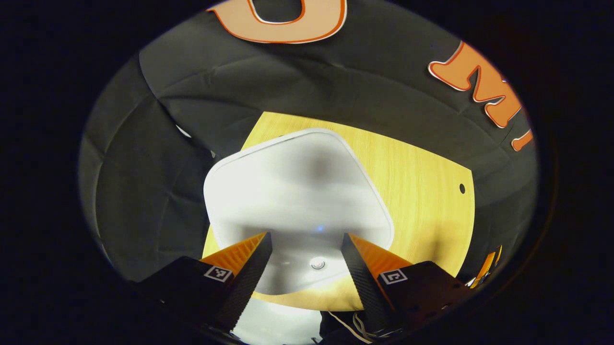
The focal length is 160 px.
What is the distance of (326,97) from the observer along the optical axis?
424 millimetres

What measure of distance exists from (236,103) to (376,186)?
2.062ft

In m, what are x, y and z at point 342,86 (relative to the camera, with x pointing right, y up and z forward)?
(0.096, 0.276, 0.348)

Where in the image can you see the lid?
(298, 191)

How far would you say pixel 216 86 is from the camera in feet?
1.167

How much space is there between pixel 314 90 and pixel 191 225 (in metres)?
0.865

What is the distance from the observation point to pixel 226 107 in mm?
494

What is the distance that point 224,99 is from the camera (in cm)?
44.7

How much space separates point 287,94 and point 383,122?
1.147ft

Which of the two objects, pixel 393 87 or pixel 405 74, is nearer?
pixel 405 74

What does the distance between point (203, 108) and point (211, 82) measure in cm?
16.7

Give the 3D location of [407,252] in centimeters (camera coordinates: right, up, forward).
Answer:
(35.8, -31.2, 39.7)

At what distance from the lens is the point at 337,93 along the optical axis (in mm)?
387

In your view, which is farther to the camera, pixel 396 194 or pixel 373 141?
pixel 373 141

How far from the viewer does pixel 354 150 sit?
0.549m

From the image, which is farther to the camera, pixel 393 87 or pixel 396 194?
pixel 396 194

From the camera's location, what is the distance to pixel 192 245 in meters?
0.556

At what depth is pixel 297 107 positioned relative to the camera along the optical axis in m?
0.518
